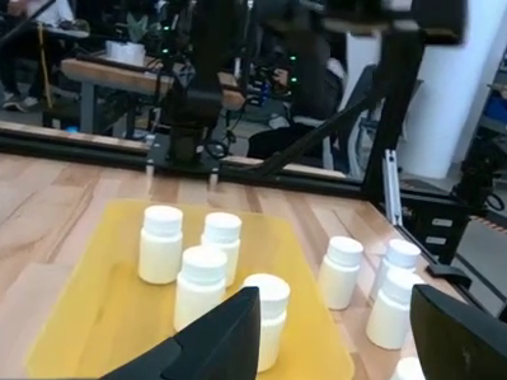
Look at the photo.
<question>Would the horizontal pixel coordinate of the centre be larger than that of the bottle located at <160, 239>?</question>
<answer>yes</answer>
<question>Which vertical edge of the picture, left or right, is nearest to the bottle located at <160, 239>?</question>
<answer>left</answer>
